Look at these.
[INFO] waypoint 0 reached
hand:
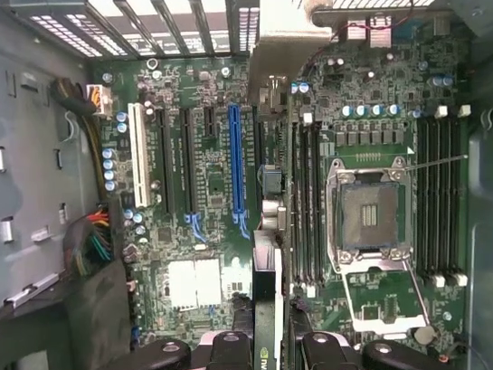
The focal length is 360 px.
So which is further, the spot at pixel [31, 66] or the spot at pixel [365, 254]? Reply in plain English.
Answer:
the spot at pixel [365, 254]
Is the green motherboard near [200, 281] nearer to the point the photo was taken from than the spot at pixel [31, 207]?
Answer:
no
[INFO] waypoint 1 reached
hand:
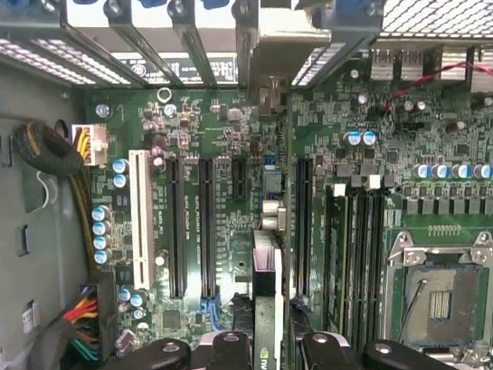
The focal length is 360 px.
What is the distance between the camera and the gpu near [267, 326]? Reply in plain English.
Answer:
About 12.7 centimeters.
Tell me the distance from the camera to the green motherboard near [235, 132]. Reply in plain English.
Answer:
Its depth is about 22.6 centimeters.
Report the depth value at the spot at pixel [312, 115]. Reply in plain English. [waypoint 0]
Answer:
Around 29.1 centimeters.
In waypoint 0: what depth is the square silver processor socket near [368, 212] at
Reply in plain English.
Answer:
Somewhere near 31.5 centimeters.
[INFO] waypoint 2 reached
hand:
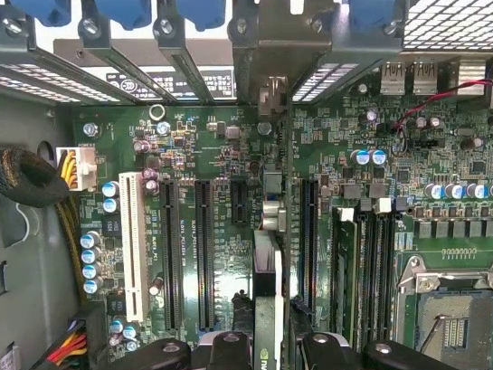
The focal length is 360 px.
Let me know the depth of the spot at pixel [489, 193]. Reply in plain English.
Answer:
The camera is 21.2 centimeters from the spot at pixel [489, 193].
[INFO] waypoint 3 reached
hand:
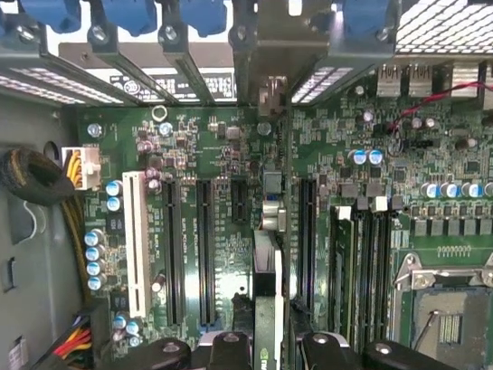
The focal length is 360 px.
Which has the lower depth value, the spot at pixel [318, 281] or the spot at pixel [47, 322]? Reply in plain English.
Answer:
The spot at pixel [47, 322] is nearer.
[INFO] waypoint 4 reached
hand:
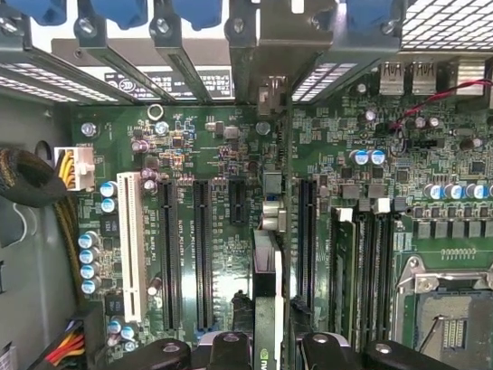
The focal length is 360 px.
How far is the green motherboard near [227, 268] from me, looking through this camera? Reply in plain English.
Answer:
About 21.4 centimeters.
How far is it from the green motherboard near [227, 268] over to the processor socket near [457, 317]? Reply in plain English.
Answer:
14.8 centimeters or so.
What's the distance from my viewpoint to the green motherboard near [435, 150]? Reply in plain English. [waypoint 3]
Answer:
Its depth is about 21.6 centimeters.
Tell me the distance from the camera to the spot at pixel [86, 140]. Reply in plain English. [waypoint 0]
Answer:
29.9 centimeters.
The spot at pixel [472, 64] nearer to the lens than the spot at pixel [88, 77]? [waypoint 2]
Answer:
no
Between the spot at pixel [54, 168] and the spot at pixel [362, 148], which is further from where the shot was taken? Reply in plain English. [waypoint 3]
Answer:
The spot at pixel [362, 148], I'd say.
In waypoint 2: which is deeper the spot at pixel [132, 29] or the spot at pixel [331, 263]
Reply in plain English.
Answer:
The spot at pixel [331, 263] lies farther out.
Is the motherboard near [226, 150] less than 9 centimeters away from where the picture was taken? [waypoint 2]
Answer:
no
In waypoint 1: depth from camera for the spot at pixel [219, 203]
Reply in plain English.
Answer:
About 22.9 centimeters.
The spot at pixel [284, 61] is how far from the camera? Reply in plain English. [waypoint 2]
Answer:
It's roughly 11.7 centimeters from the lens.
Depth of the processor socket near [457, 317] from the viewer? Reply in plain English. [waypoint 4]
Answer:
It's 21.7 centimeters away.
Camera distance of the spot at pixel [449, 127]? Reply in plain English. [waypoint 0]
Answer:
Estimated at 30.8 centimeters.
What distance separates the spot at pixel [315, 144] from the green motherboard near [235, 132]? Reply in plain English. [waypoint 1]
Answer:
Somewhere around 5.1 centimeters.
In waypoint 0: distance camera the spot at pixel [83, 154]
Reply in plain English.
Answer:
29.1 centimeters from the camera.
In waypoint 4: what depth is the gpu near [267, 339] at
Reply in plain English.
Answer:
Approximately 13.2 centimeters.
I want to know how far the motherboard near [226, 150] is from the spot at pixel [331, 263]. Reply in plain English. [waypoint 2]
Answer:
Just about 9.3 centimeters.
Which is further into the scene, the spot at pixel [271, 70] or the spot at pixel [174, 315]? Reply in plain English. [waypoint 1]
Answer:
That's the spot at pixel [174, 315].
